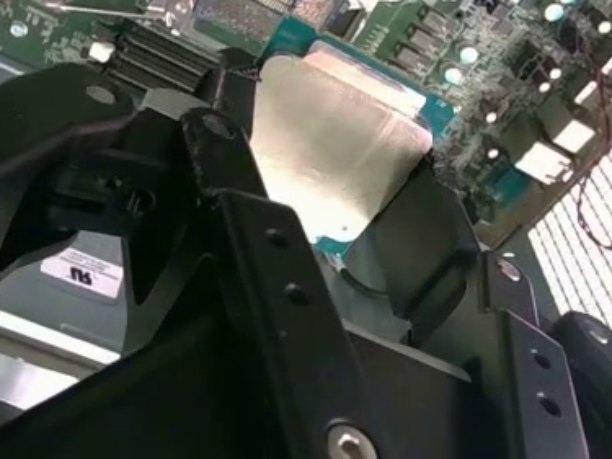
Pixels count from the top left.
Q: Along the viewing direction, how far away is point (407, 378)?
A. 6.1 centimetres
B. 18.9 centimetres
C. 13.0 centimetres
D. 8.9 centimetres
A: D
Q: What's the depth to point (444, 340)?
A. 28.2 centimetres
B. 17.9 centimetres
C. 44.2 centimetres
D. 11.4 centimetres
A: D
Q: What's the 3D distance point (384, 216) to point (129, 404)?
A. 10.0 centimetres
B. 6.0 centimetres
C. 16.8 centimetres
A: A
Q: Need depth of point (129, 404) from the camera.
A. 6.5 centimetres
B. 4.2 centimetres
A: A
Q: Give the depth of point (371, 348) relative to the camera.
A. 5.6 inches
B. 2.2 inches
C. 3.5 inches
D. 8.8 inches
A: C
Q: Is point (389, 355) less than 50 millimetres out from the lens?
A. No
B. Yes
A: A
